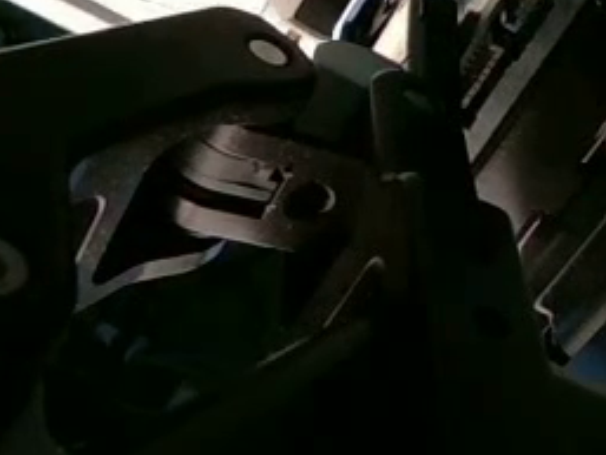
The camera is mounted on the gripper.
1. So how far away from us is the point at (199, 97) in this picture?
10.0 cm
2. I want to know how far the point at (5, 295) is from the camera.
7.3 cm
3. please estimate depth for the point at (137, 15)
48.7 cm
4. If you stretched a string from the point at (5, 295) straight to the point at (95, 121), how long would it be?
2.4 cm
